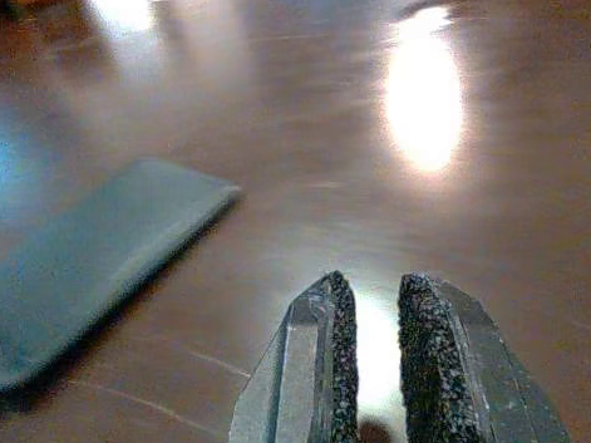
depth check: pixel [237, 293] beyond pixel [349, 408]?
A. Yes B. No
A.

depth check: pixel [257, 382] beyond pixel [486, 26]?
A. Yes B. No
B.

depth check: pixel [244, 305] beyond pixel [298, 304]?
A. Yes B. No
A.

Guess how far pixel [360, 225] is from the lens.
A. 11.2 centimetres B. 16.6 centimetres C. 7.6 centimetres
B.

